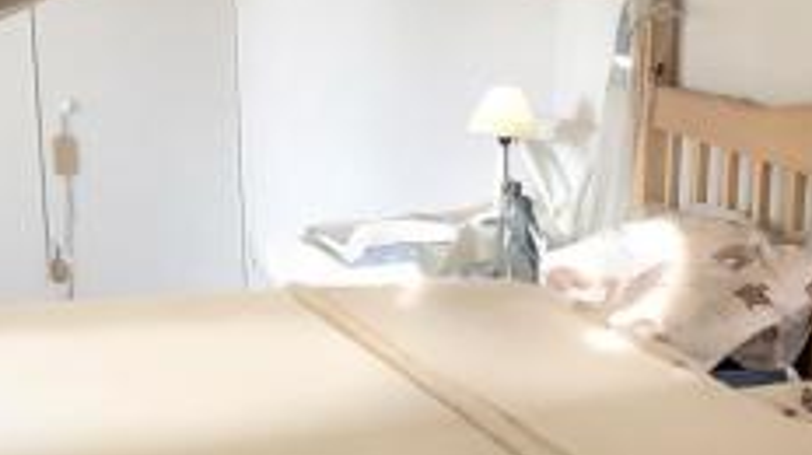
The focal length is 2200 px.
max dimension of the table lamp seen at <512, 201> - 0.43 m
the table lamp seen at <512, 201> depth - 4.83 m
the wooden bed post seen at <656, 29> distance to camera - 4.49 m
